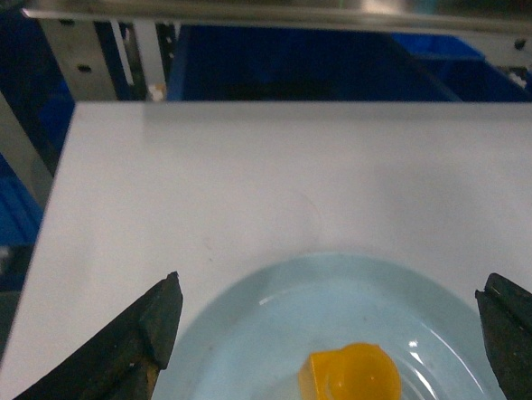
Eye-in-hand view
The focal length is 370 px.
The left/right gap between the gripper fingers and the yellow block @ column 351, row 384 measures 1.1 cm right.
On the wrist cam picture, the yellow block @ column 351, row 384 is away from where the fingers aim, vertically, by 4.4 cm down.
